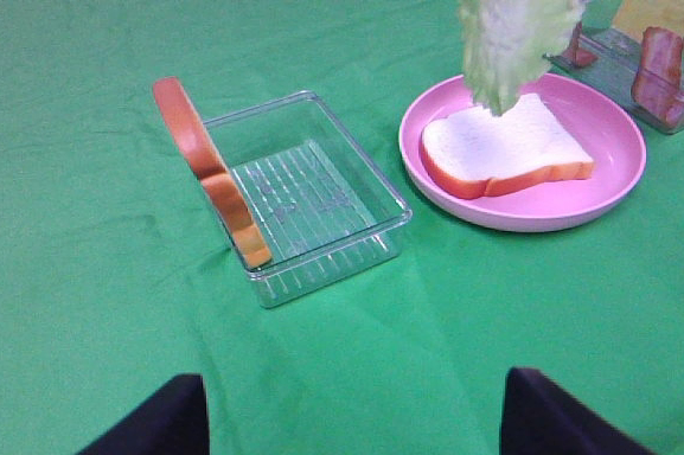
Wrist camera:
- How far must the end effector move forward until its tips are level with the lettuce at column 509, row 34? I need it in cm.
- It's 32.2 cm.
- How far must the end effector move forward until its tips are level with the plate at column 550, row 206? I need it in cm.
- It's 37.5 cm.
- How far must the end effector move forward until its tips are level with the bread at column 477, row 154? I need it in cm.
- It's 40.8 cm.
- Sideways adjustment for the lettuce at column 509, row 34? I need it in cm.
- About 11.1 cm to the right.
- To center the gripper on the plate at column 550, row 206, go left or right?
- It's right for the plate at column 550, row 206.
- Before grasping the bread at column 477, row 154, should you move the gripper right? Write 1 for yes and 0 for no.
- 1
